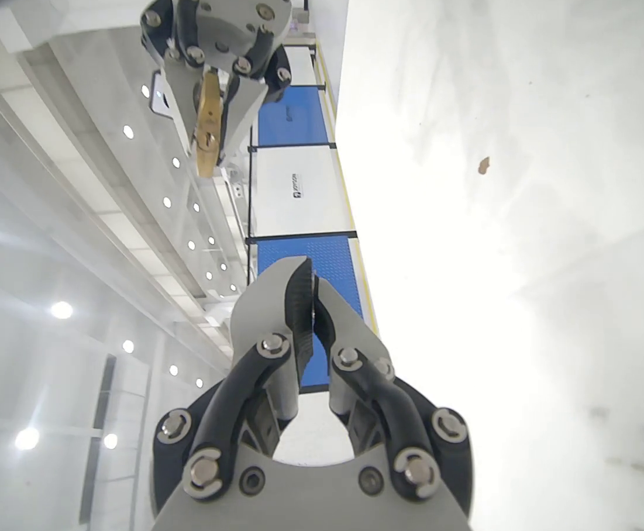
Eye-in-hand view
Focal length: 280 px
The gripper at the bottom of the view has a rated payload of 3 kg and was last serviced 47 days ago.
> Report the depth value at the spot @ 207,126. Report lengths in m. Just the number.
0.142
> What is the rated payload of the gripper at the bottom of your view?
Its rated payload is 3 kg.
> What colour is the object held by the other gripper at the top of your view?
Golden brown
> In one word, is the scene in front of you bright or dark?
Bright
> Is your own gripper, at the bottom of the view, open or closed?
Your gripper is closed, or very nearly so.
